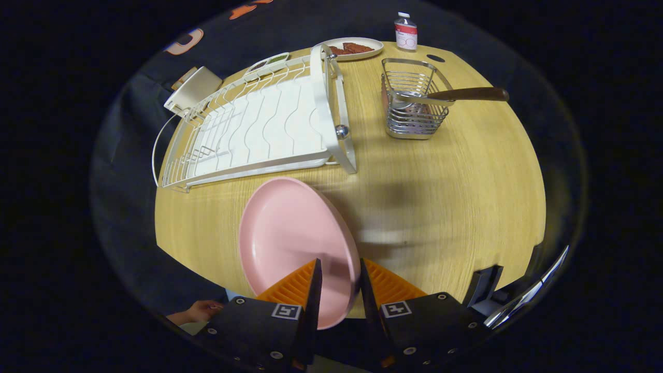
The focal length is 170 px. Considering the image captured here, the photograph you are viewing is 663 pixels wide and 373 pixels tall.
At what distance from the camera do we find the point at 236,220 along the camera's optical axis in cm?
23.7

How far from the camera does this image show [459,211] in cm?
17.0

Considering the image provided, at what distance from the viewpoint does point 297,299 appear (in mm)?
82

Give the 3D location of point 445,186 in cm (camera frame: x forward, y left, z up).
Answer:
(18.1, -13.7, 1.0)

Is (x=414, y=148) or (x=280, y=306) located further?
(x=414, y=148)

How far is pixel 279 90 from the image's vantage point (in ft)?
0.900

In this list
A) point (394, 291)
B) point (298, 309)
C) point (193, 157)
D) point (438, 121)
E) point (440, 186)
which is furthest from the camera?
point (193, 157)

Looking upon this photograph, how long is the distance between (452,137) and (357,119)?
0.145m

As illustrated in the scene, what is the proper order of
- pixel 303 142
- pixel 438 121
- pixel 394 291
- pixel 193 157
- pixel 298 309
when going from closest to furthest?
pixel 298 309
pixel 394 291
pixel 438 121
pixel 303 142
pixel 193 157

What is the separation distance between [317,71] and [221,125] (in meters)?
0.315

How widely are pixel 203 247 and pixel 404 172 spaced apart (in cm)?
39.7

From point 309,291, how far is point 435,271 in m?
0.160

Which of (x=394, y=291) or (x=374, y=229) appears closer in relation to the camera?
(x=394, y=291)

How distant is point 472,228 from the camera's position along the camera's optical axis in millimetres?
160

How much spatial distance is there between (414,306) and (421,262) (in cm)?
12.9

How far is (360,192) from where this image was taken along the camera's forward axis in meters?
0.205

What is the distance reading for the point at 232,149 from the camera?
269 millimetres

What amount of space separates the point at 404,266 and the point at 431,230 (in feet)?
0.191

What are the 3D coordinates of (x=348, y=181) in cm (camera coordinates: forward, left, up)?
(21.1, -1.6, 1.7)

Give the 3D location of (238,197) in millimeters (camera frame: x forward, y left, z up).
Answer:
(244, 158, -8)

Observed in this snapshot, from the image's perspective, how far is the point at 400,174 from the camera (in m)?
0.198

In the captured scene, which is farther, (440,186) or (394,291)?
(440,186)

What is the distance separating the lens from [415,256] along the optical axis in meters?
0.173
